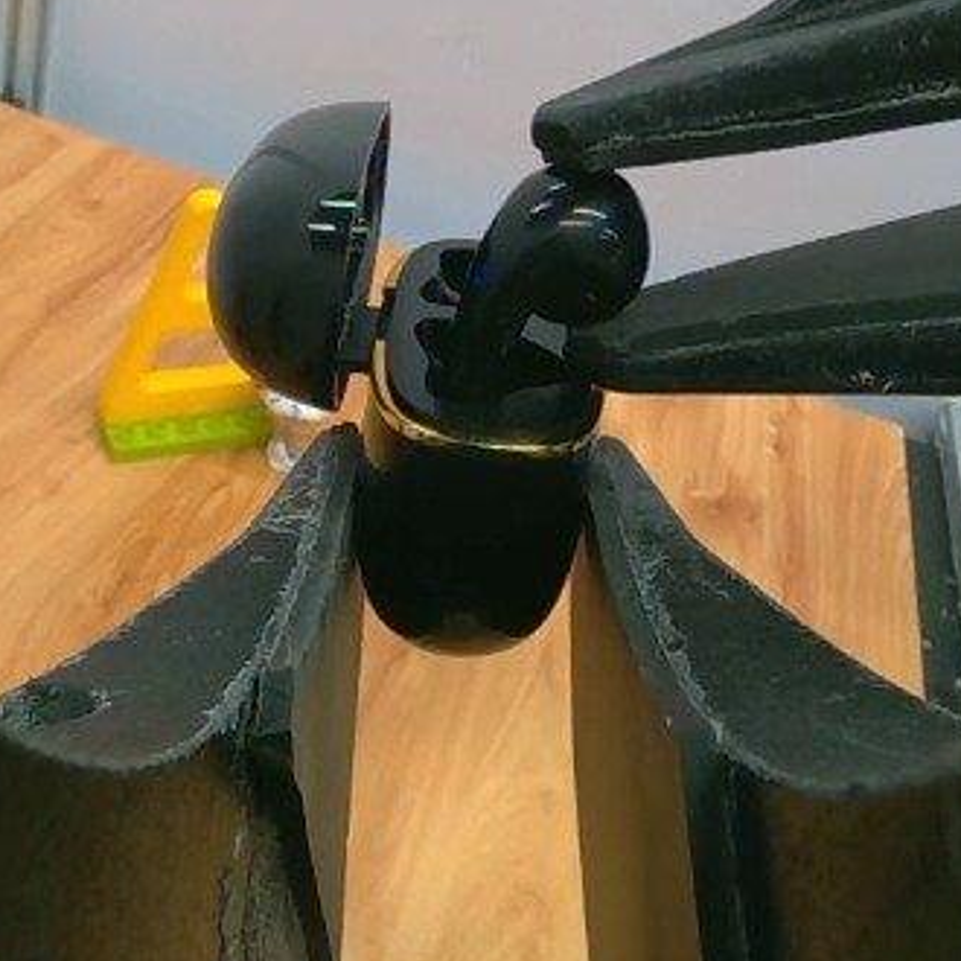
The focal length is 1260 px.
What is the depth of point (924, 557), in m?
0.756
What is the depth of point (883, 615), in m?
0.678
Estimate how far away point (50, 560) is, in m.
0.558
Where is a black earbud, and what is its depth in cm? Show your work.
Position in the image: (560, 254)
Edges: (456, 325), (635, 201)
Apparent size = √((635 − 456)² + (325 − 201)²) = 218 px
Real size ≈ 2.0 cm
Depth = focal length × real size ÷ apparent size = 1260 × 2.0 ÷ 218 = 11.6 cm
